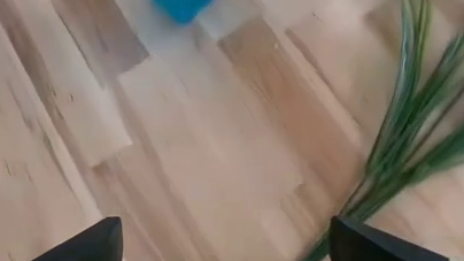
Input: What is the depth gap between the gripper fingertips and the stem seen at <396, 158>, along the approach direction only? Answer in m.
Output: Approx. 0.126 meters.
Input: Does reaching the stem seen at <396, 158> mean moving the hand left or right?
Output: That's right.
